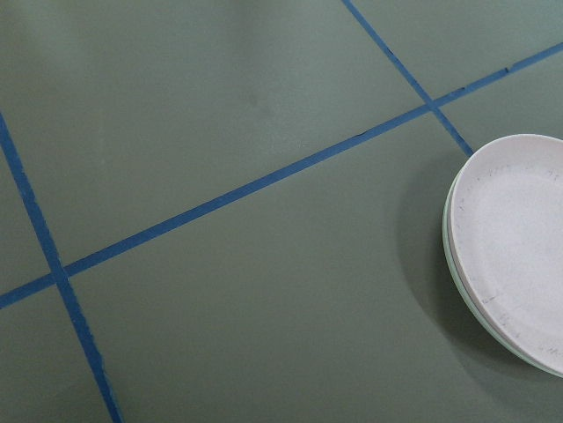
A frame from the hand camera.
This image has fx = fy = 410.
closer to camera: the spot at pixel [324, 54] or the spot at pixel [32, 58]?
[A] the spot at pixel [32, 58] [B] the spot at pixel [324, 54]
A
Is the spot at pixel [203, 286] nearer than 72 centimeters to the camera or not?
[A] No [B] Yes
B
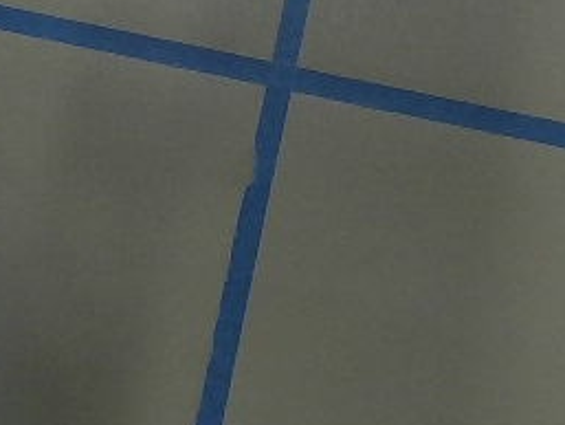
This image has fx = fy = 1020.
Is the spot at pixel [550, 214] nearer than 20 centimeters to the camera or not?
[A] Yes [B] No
B
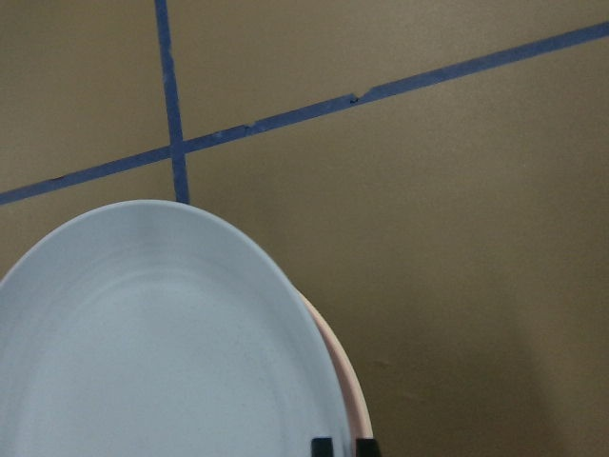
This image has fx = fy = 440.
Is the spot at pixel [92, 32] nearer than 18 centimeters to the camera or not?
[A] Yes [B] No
B
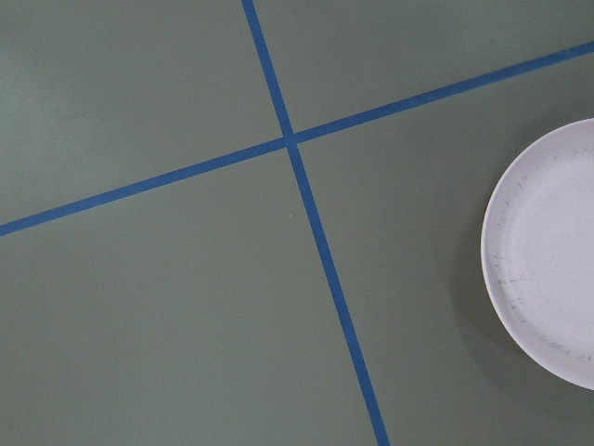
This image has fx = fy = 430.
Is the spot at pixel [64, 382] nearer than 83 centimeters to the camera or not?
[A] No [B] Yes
B
